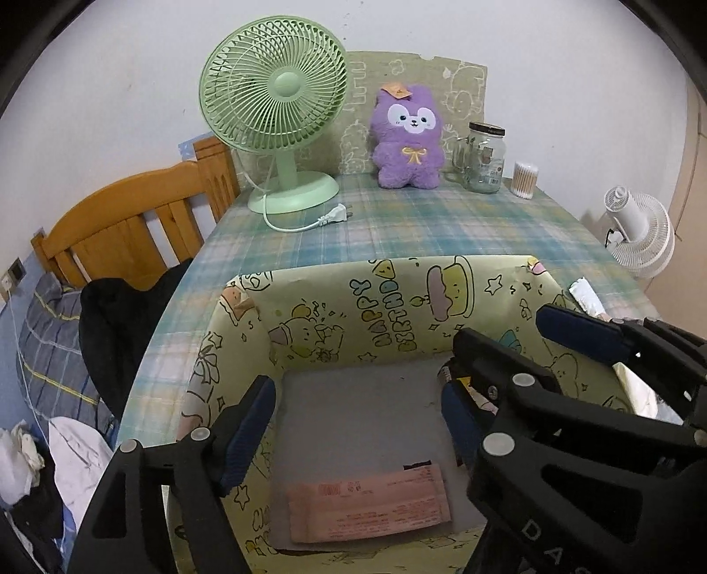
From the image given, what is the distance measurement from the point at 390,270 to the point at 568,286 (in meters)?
0.284

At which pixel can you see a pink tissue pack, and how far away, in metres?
(369,508), 0.123 metres

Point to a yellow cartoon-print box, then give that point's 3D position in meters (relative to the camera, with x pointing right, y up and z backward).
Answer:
(398, 305), at (0.025, 0.002, -0.161)

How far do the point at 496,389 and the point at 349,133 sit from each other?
1.868 ft

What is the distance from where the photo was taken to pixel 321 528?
0.115 m

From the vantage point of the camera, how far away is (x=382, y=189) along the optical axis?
0.475 meters

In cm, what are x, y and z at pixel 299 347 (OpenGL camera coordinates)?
(-3.8, -2.6, -17.8)

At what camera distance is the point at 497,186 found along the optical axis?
1.505 feet

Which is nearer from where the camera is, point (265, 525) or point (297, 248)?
point (265, 525)

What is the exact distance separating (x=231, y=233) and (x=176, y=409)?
293mm

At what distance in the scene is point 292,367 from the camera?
193 mm

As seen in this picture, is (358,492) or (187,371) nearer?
(358,492)

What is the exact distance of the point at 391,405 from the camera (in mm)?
179

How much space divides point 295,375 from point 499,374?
152mm

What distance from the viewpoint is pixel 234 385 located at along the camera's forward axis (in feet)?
0.401

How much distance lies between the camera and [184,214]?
53.8cm

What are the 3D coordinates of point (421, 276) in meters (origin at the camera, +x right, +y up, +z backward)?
(0.037, 0.018, -0.150)

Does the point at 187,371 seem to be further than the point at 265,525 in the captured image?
Yes

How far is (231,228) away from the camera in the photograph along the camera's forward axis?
1.314 feet
